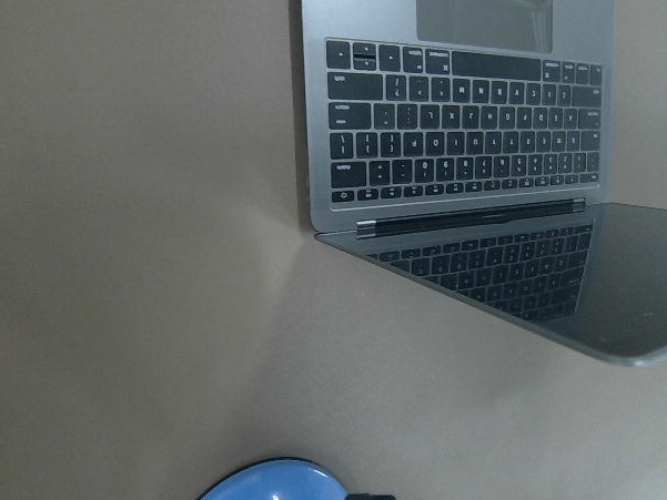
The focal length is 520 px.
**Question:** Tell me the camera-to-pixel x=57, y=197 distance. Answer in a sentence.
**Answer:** Pixel x=57, y=197 sits 0.263 m from the camera.

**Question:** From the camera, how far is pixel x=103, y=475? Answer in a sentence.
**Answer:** Pixel x=103, y=475 is at a depth of 0.292 m.

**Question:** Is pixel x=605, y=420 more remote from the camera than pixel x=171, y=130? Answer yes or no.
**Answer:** yes

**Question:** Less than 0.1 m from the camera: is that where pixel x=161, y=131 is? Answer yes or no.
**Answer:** no

